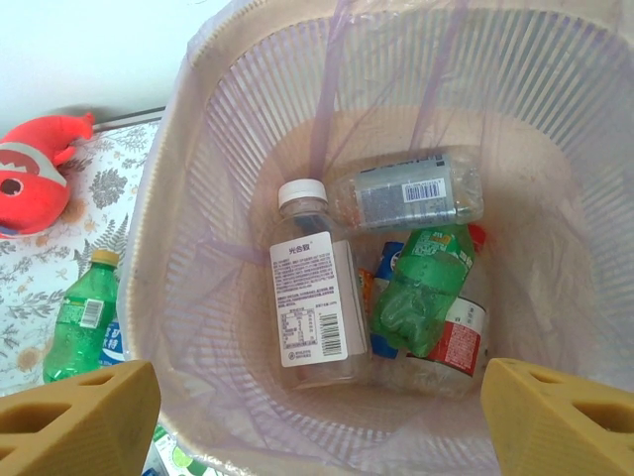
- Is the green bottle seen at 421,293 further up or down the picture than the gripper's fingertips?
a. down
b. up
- b. up
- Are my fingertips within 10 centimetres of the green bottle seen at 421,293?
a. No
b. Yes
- a. No
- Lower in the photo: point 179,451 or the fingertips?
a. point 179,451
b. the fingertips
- a. point 179,451
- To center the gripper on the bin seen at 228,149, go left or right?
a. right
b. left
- b. left
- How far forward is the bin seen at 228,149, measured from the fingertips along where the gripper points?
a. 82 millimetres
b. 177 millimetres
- b. 177 millimetres
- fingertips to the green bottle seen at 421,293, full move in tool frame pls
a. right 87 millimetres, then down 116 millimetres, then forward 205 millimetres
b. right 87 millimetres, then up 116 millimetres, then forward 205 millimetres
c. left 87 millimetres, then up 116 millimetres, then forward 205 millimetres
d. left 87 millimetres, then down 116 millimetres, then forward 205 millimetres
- a. right 87 millimetres, then down 116 millimetres, then forward 205 millimetres
